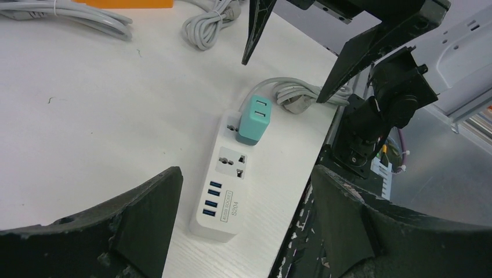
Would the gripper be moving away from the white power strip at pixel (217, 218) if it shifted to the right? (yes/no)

Yes.

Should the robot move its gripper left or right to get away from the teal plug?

Left.

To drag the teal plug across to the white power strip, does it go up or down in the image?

Down.

